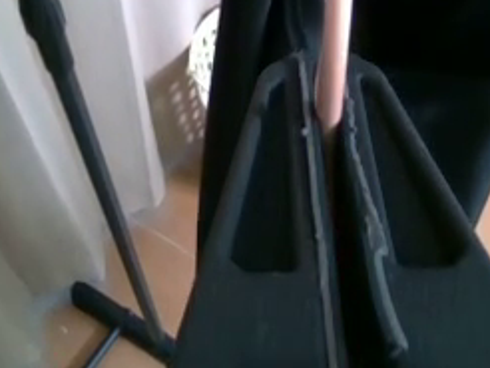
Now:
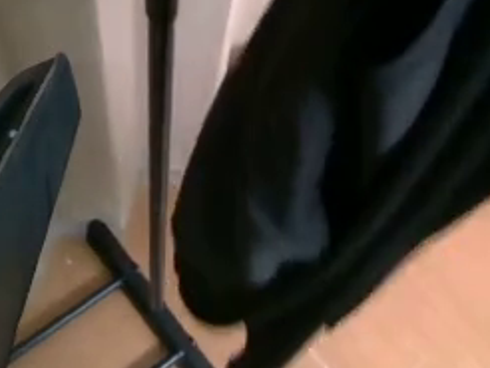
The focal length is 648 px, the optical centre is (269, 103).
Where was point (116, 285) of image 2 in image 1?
[115, 334]
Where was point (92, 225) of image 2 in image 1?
[74, 289]
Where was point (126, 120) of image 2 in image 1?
[69, 178]
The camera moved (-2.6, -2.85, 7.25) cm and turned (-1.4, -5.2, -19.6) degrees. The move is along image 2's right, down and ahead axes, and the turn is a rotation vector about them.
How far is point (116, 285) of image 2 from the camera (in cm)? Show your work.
Match in image 1: (115, 334)
Lens distortion: small
With the camera's turn undone = (115, 334) rotated by (1.4, 5.2, 19.6) degrees = (112, 259)
Disparity in y = 259 − 285 = -26 px
Pixels from centre = 259 − 103 = 156 px
Depth = (focal length × move down − pixels from centre × move ahead) ÷ disparity = (648 × (-2.85) − 156 × 7.25) ÷ (-26) = (-1846.8 − 1131) ÷ (-26) = -2977.8 ÷ (-26) = 114.5 cm
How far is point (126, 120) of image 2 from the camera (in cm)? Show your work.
Match in image 1: (69, 178)
Lens distortion: small
With the camera's turn undone = (69, 178) rotated by (1.4, 5.2, 19.6) degrees = (121, 101)
Disparity in y = 101 − 120 = -19 px
Pixels from centre = 101 − 103 = -2 px
Depth = (focal length × move down − pixels from centre × move ahead) ÷ disparity = (648 × (-2.85) − (-2) × 7.25) ÷ (-19) = (-1846.8 − (-14.5)) ÷ (-19) = -1832.3 ÷ (-19) = 96.4 cm
